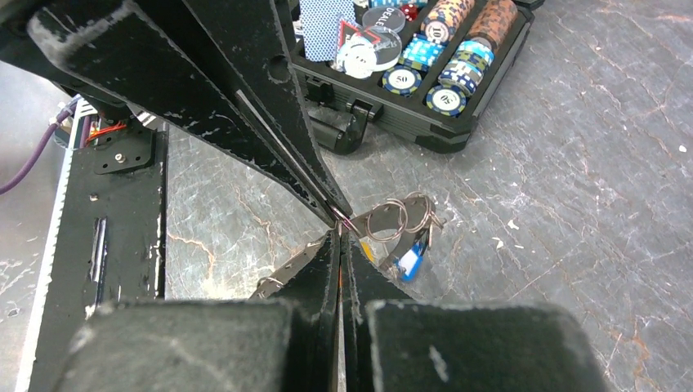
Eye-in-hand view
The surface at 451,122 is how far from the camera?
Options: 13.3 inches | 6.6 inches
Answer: 13.3 inches
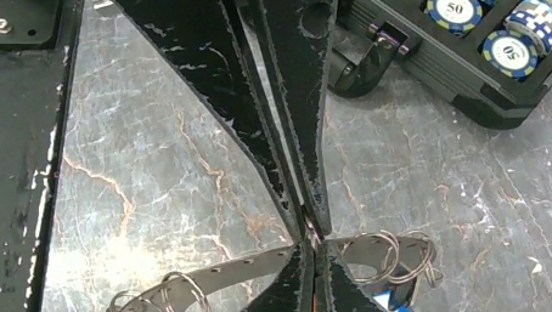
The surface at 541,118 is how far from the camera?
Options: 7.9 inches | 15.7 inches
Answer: 15.7 inches
